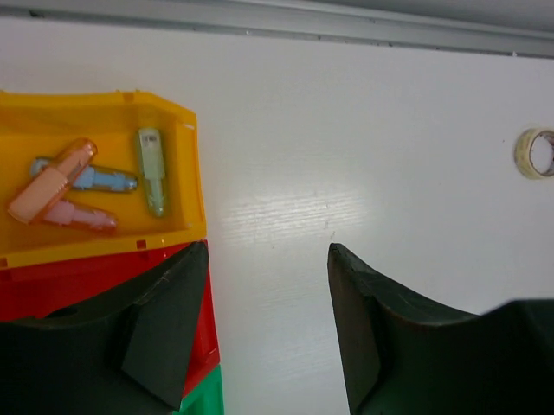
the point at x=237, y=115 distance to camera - 36.2 cm
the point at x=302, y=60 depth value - 38.8 cm
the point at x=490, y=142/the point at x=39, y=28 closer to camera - the point at x=39, y=28
